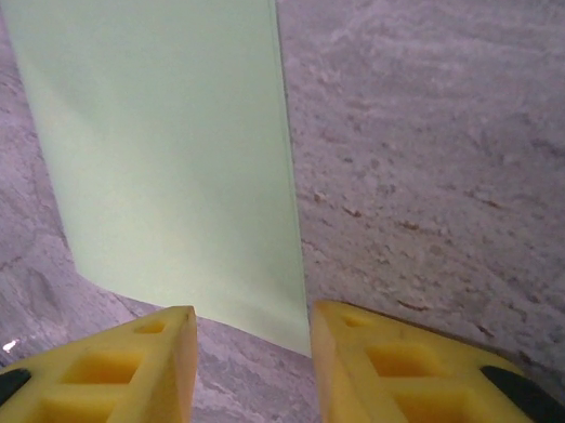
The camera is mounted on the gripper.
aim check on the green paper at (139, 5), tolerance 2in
No.
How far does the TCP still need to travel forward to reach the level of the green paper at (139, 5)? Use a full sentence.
For the fingertips to be even with the green paper at (139, 5), the arm must advance 1.4in.
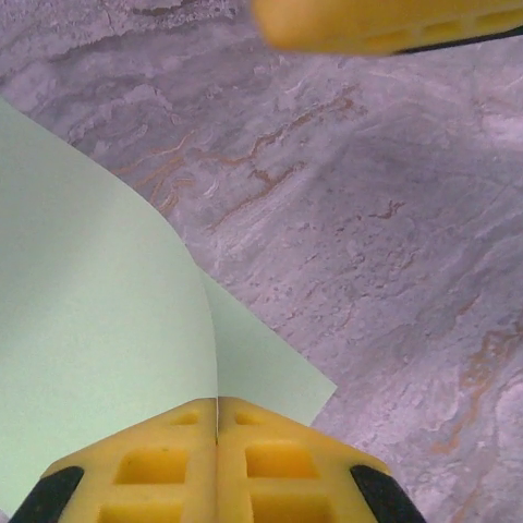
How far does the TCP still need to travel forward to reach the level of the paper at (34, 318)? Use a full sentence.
For the fingertips to be even with the paper at (34, 318), the arm must advance 2.1in.
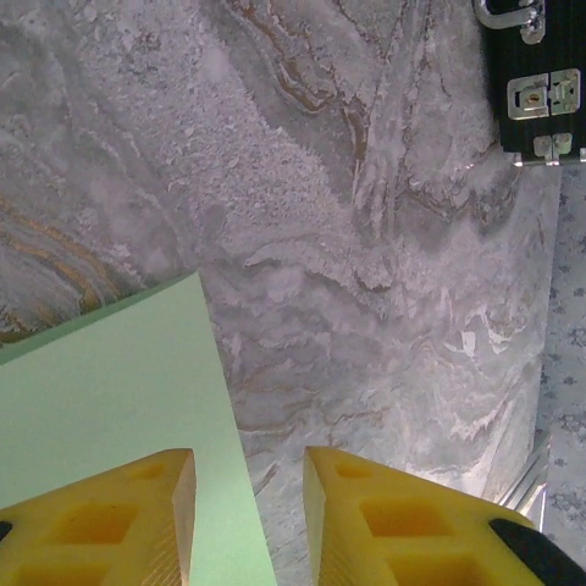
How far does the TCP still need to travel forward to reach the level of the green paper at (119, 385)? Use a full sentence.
For the fingertips to be even with the green paper at (119, 385), the arm must advance 2.2in.
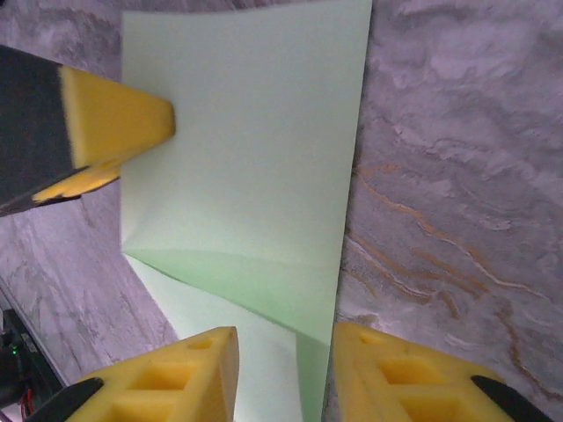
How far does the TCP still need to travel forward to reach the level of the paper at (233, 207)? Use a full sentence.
For the fingertips to be even with the paper at (233, 207), the arm must advance 2.7in.
